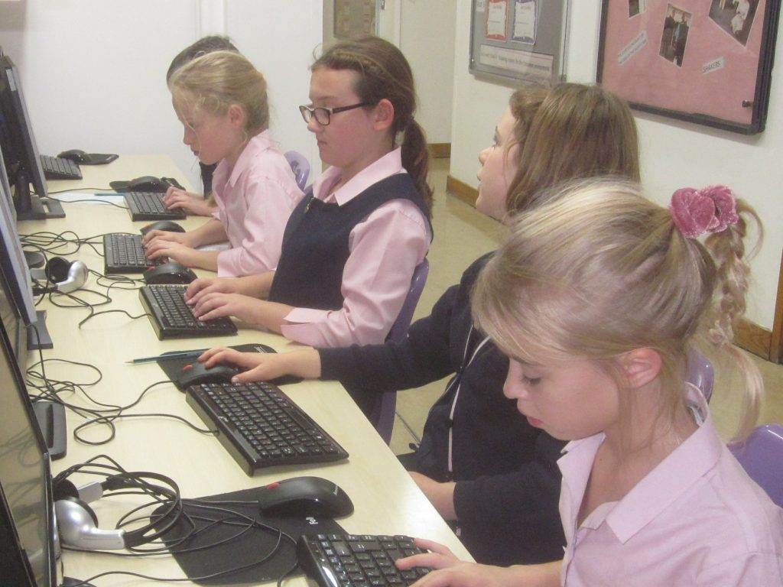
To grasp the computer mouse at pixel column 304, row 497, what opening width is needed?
5 cm.
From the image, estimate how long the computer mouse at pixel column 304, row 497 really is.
12 cm.
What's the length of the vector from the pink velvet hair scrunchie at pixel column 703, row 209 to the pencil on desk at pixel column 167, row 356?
93 cm.
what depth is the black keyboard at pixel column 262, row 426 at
180 cm.
